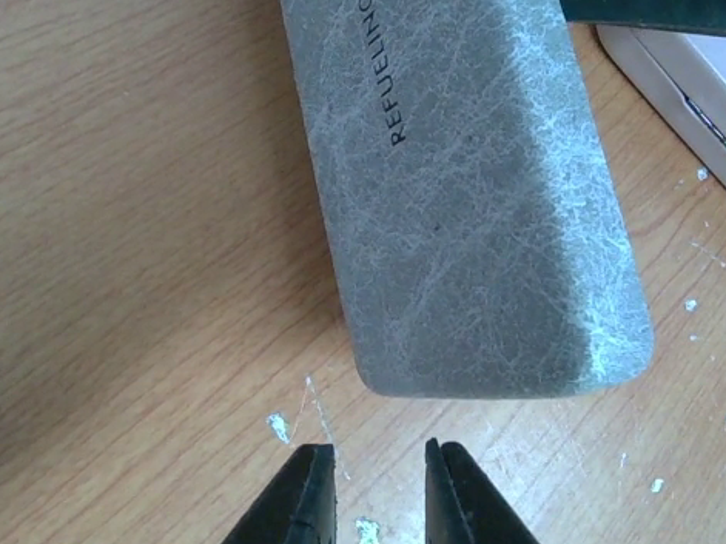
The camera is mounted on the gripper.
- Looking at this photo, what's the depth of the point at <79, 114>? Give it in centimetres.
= 14.0
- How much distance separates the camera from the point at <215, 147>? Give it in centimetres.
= 15.3
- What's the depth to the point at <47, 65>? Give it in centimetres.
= 13.8
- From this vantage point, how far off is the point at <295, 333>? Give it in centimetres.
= 15.5
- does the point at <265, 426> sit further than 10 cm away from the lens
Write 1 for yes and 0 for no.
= 1
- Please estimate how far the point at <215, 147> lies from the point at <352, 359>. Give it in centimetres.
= 6.6
